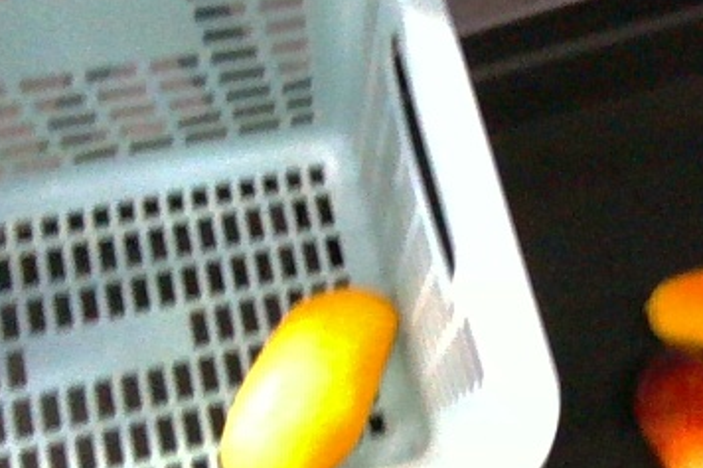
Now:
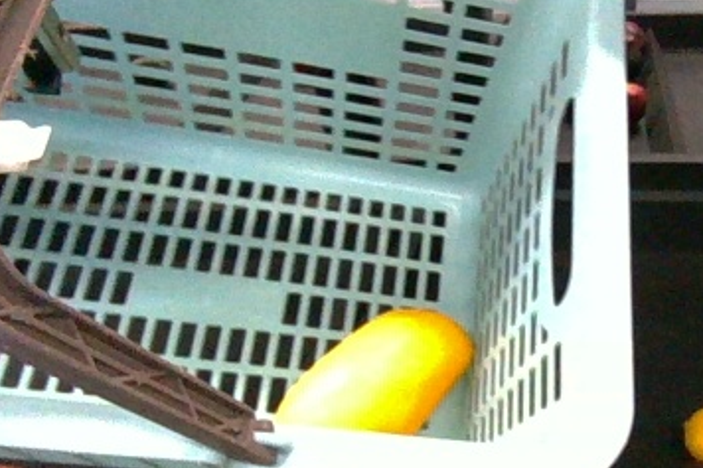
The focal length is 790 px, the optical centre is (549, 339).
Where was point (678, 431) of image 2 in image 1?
[640, 316]
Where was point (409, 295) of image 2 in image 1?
[315, 268]
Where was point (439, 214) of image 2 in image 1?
[314, 170]
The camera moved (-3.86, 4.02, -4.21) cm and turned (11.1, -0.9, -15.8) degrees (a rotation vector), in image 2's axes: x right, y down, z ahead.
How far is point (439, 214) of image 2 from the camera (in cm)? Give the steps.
Match in image 1: (314, 170)
Lens distortion: small
Corrected for the turn = (314, 170) rotated by (-11.1, 0.9, 15.8) degrees = (366, 270)
Parallax in x = 366 - 439 = -73 px
Pixels from centre = 366 - 549 = -183 px
Depth = (focal length * move right - pixels from centre * move ahead) / parallax = (790 * (-3.86) - (-183) * (-4.21)) / (-73) = (-3049.4 - 770.43) / (-73) = -3819.83 / (-73) = 52.3 cm
